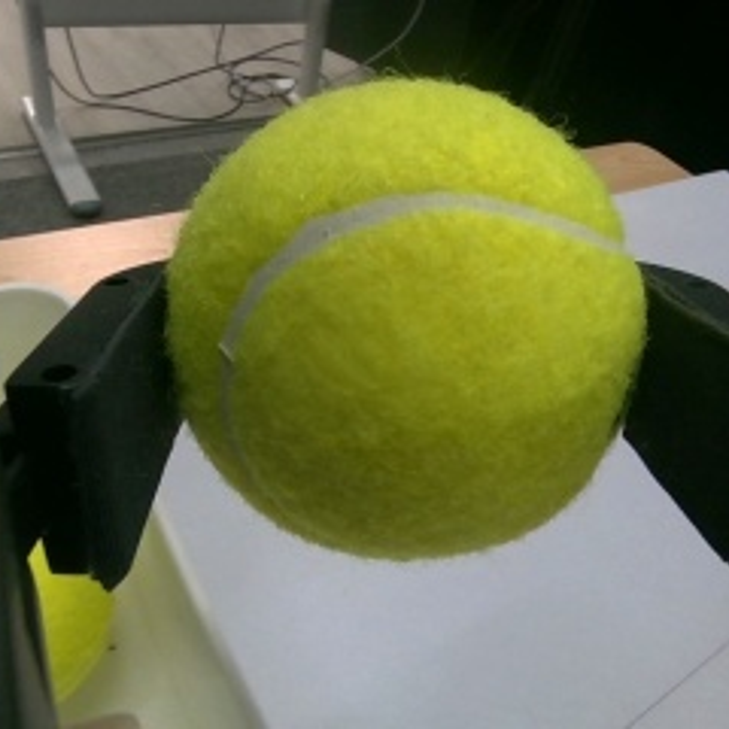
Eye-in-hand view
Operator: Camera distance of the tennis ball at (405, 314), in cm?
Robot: About 7.7 centimetres
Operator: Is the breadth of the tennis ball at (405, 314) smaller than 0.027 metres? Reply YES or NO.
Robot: NO
